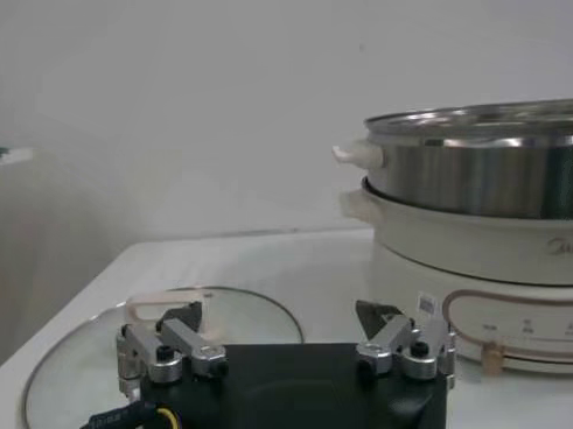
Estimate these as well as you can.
Query: Estimate the distance from the camera to the surface at [274, 153]. Use m. Answer in a sentence.
Result: It's roughly 0.723 metres from the lens.
Query: Figure out whether the surface at [277, 42] or the surface at [385, 258] is nearer the camera. Tell me briefly.
Result: Should be the surface at [385, 258].
Query: How much distance lies between the surface at [217, 377] and the surface at [385, 258], point to point? Use m. Tell me briefly.
Result: About 0.296 metres, straight-line.
Query: camera to the surface at [452, 72] distance pls
Use m. Answer in a sentence.
Result: I'd estimate 0.682 metres.
Query: Quick one: the surface at [232, 171] or the surface at [217, 377], which is farther out from the camera? Answer in a sentence.
Result: The surface at [232, 171] is more distant.
Query: what is distance of the surface at [238, 154] to the camera
Use m. Answer in a sentence.
Result: I'd say 0.723 metres.
Query: Could you work out the distance between the surface at [277, 42] and the surface at [232, 171]? Use m. Tell me briefly.
Result: Approximately 0.241 metres.
